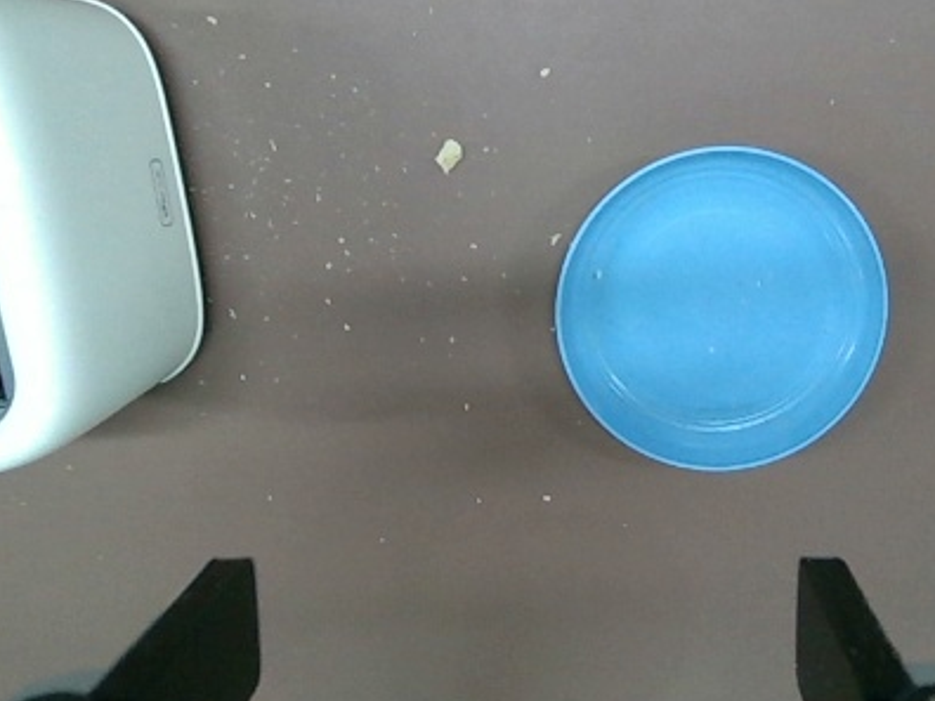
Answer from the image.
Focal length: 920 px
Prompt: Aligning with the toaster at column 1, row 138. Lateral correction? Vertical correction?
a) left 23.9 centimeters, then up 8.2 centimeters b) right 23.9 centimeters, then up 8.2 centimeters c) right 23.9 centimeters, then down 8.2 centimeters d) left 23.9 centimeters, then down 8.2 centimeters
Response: a

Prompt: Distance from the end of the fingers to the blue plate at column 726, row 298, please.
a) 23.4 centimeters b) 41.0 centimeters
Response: b

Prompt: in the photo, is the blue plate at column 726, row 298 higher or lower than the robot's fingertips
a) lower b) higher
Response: b

